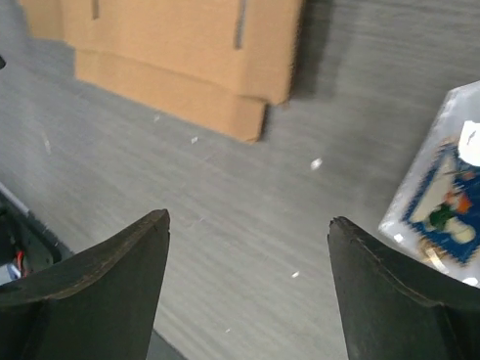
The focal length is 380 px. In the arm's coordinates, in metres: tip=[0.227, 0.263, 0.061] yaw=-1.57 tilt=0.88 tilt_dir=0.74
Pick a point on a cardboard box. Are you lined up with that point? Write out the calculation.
Cardboard box: pixel (182, 27)
Spot straight below the gripper: (309, 195)
Offset right in the picture ~ -0.082 m
Offset up in the picture ~ 0.080 m
Picture right, in the arm's axes = (cos(yaw), sin(yaw)) = (cos(-1.57), sin(-1.57)) = (0.001, -1.000)
Picture up, in the arm's axes = (-sin(yaw), cos(yaw)) = (1.000, 0.001)
Move = offset right * picture right + offset up * picture up = -0.082 * (0.001, -1.000) + 0.080 * (1.000, 0.001) = (0.080, 0.082) m
New position = tip + move = (0.227, 0.263) + (0.080, 0.082) = (0.307, 0.345) m
Distance to move = sqrt(0.080**2 + 0.082**2) = 0.115 m
Lined up (within 0.02 m)? 0.115 >= 0.02, so no
